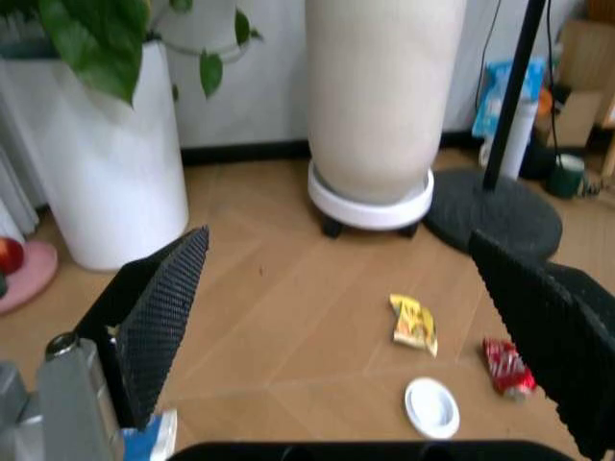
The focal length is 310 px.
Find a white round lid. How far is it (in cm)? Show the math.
Pixel: (430, 407)
Edges: (405, 408), (458, 408)
Apparent size = 458 - 405 = 53 px
Actual size ≈ 9.6 cm
Depth = focal length × actual size / apparent size = 310 × 9.6 / 53 = 56.2 cm
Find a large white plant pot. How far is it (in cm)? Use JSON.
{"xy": [371, 95], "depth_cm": 71.2}
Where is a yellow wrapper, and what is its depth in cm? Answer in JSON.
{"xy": [414, 323], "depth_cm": 69.0}
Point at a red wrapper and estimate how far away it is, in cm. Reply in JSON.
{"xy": [504, 367], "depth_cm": 58.5}
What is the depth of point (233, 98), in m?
1.197
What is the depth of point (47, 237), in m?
0.945
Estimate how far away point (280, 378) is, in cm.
62.5
